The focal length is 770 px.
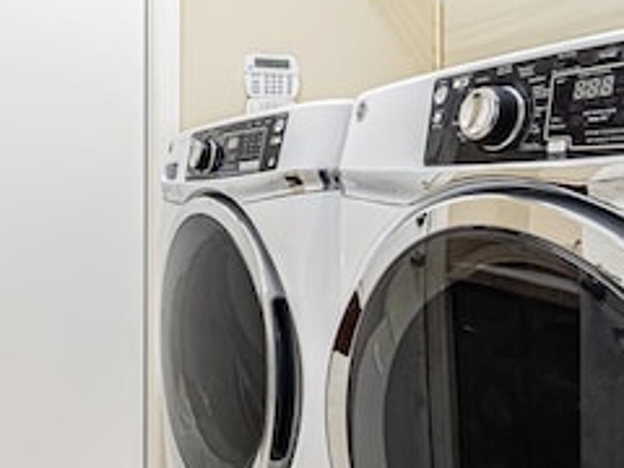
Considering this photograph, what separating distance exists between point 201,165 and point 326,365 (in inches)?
20.8

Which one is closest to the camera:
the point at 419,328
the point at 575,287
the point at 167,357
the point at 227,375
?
the point at 575,287

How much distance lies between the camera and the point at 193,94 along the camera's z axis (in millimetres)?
1830

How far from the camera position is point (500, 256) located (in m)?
0.79

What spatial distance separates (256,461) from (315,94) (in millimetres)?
1088

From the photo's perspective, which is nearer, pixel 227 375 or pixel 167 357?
pixel 227 375

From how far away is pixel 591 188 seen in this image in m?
0.70

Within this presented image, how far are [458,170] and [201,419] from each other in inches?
32.1

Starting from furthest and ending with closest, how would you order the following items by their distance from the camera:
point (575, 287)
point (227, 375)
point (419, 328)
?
point (227, 375), point (419, 328), point (575, 287)

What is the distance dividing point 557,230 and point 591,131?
0.30 ft

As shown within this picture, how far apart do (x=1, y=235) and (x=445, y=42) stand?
130 centimetres

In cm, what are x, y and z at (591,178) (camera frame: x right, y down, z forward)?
(23, -5, 70)

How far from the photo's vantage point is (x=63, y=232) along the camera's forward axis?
5.65ft

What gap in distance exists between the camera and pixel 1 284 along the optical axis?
1653mm

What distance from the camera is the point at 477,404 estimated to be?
0.85 meters

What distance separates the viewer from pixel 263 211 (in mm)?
1205

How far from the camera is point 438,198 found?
2.79 ft

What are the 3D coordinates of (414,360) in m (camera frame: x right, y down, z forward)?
(0.11, 0.15, 0.92)

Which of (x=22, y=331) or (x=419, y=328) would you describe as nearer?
(x=419, y=328)

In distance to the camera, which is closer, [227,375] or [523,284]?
[523,284]

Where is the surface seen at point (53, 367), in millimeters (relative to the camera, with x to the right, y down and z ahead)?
(-606, 311, 1710)

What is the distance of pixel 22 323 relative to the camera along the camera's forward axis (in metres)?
1.68

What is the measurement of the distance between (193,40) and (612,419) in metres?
1.39
